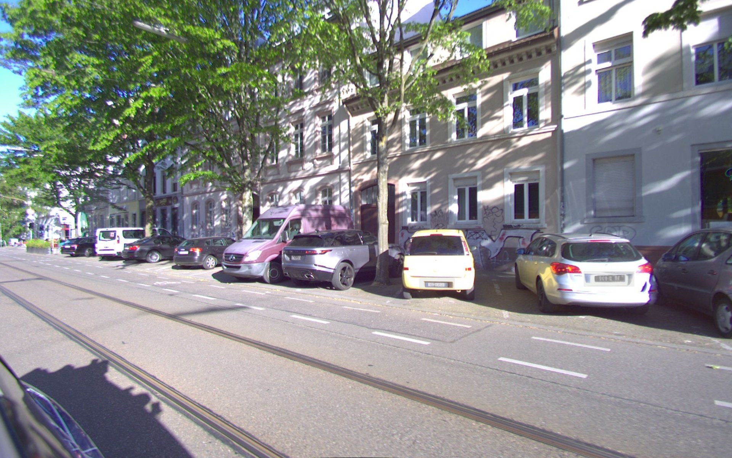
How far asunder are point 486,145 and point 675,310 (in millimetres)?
8264

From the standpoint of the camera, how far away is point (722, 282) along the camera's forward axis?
5733mm

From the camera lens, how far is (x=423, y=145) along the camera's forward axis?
15.7 m

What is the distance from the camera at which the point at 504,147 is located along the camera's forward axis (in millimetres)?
13394

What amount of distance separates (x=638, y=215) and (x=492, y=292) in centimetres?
533

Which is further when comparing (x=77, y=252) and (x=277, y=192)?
(x=77, y=252)

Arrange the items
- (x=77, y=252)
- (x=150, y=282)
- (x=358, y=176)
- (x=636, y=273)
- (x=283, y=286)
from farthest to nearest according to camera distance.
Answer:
(x=77, y=252), (x=358, y=176), (x=150, y=282), (x=283, y=286), (x=636, y=273)

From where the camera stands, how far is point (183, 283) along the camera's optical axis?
1247 centimetres

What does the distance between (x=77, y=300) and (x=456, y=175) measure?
12304mm

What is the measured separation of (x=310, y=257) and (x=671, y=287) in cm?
751

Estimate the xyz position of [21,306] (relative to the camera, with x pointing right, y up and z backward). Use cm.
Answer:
(-726, -163, -816)

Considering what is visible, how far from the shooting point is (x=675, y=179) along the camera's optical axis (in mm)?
10387

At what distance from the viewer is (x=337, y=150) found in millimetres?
18799

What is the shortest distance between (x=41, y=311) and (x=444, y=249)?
27.4ft

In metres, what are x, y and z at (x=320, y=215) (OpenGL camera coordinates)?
(-1.46, 0.42, -13.93)

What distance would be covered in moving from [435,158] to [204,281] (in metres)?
9.76

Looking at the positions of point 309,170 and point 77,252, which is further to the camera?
point 77,252

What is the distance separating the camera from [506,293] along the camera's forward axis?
29.7ft

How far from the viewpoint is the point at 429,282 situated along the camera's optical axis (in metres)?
8.51

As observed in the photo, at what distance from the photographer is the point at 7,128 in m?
29.5

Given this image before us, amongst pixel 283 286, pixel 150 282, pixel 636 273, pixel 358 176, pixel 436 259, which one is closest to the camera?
pixel 636 273

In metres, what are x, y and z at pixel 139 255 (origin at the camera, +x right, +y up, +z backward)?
(-11.99, -1.47, -20.64)

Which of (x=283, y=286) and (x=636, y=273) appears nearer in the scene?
(x=636, y=273)
